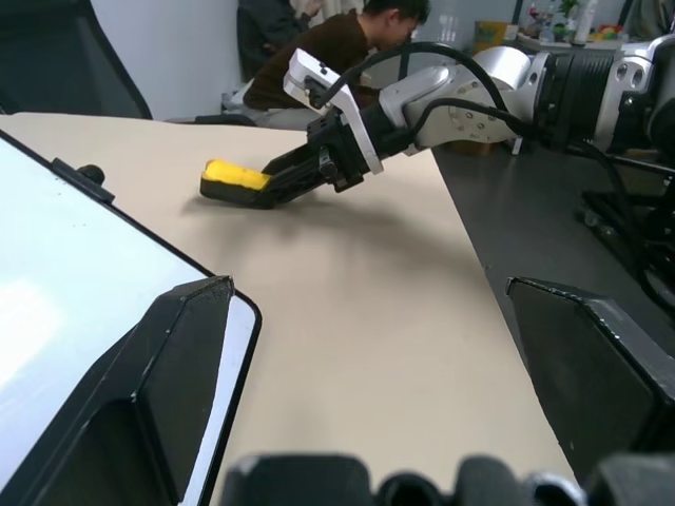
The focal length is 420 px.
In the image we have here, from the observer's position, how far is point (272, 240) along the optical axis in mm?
347

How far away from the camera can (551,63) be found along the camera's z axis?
27.6cm

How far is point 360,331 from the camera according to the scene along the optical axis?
0.26 metres

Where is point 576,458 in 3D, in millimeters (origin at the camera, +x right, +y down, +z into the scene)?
(43, 37, 74)

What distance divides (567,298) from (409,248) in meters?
0.27

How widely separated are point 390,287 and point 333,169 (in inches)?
4.48

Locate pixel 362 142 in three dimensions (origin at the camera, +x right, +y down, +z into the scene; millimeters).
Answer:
(21, -92, 339)

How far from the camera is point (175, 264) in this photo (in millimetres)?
247

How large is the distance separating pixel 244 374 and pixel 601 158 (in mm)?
274

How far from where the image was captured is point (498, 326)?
0.893 feet

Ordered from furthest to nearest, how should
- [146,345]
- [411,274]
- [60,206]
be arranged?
[411,274]
[60,206]
[146,345]

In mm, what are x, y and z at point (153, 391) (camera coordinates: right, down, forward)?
(-27, 20, 61)

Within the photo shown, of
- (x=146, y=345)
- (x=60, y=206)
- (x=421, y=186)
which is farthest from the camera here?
(x=421, y=186)

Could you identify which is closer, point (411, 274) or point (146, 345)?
point (146, 345)

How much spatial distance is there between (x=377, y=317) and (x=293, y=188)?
0.526ft

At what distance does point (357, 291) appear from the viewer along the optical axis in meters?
0.30

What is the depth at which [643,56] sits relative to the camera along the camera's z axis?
25.5cm

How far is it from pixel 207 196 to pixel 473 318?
26.6 cm

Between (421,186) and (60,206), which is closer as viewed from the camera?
(60,206)

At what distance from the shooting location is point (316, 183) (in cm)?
37.6

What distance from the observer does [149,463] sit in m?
0.06

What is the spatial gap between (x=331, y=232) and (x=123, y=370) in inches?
11.95

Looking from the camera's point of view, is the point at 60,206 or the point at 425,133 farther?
the point at 425,133
